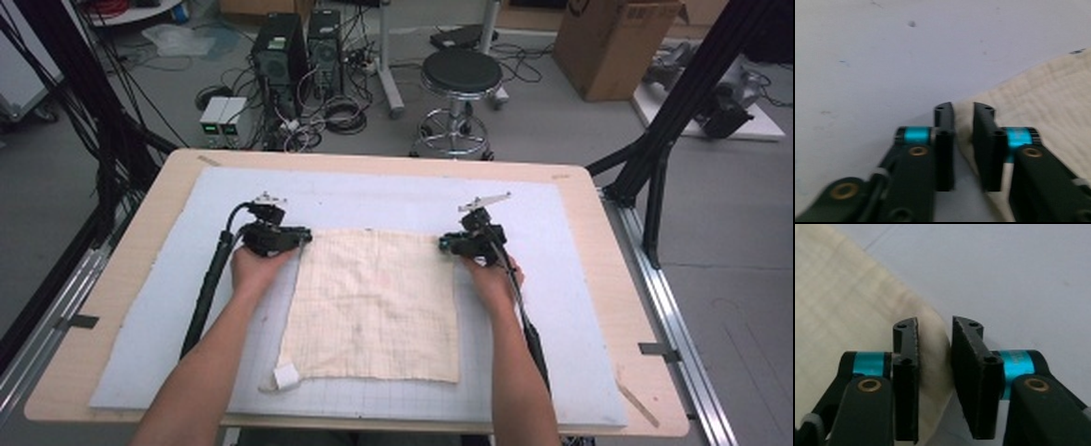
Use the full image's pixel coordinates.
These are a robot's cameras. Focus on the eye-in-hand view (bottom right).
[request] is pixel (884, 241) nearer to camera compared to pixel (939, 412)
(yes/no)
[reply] No.
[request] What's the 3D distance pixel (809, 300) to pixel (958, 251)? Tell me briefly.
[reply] Best guess: 0.077 meters.
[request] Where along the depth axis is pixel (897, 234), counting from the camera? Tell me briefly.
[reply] About 0.144 meters.
